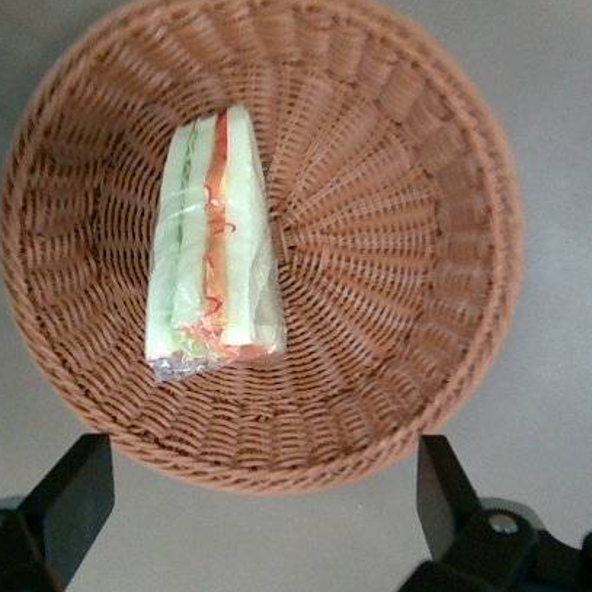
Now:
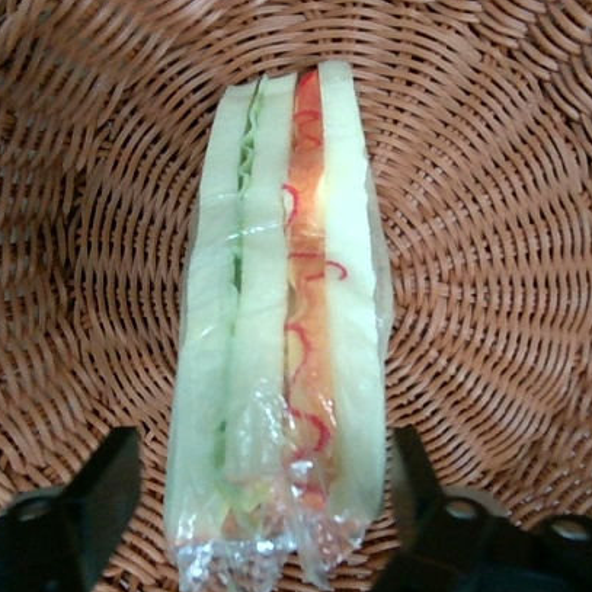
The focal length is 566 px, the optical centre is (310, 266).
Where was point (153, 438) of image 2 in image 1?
hidden
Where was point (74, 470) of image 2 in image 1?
[111, 373]
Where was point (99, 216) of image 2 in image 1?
[110, 214]
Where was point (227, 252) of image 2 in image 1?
[174, 223]
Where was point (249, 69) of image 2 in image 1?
[191, 113]
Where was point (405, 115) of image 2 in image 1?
[288, 133]
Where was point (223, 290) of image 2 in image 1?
[170, 242]
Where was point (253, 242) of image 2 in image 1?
[188, 216]
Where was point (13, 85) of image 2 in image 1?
[52, 142]
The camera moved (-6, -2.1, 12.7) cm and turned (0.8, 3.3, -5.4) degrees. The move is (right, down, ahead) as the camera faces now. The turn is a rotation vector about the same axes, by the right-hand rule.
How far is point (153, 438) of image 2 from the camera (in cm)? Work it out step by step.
Same point in image 1: hidden, so can't triangulate
Estimated depth ≈ 23.7 cm
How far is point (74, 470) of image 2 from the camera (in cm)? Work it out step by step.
Same point in image 1: (111, 373)
Lens distortion: small
Without the rotation = (111, 373) rotated by (-0.8, -3.3, 5.4) degrees = (63, 362)
Shift in y = 362 - 470 = -108 px
Pixels from centre = 362 - 266 = 96 px
Depth = (focal length · move down - pixels from centre · move ahead) / shift = (566 · (-2.1) - 96 · 12.7) / (-108) = (-1188.6 - 1219.2) / (-108) = -2407.8 / (-108) = 22.3 cm
